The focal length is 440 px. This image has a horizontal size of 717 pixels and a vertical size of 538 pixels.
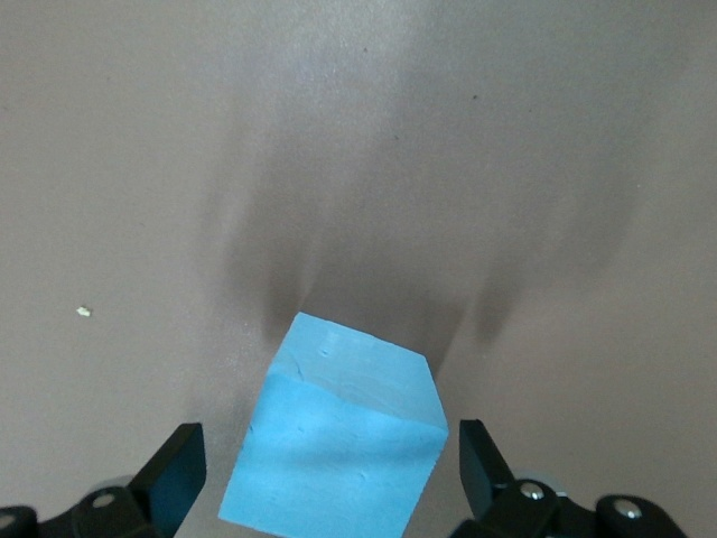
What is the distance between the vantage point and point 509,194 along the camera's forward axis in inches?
7.15

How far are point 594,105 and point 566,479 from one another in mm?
173

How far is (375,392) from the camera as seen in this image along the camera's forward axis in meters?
0.141

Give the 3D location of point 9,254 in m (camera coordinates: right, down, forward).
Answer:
(-0.151, -0.007, 0.184)

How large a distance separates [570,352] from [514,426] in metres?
0.044

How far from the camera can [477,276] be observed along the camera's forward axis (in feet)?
0.621

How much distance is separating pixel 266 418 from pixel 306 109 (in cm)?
11.8

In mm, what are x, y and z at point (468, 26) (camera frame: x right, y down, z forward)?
(42, -95, 167)

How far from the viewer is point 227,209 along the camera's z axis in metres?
0.182

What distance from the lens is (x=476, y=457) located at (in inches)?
4.94

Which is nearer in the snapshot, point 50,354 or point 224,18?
point 224,18

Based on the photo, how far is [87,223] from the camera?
0.598 ft

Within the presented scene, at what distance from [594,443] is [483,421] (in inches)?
2.21

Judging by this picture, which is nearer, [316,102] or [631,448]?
[316,102]

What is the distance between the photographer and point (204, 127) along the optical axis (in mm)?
175

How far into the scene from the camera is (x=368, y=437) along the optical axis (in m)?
0.130

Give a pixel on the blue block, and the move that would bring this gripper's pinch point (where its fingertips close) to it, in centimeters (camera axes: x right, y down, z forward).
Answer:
(347, 409), offset (0.7, -1.9, -3.5)

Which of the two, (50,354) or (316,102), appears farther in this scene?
(50,354)
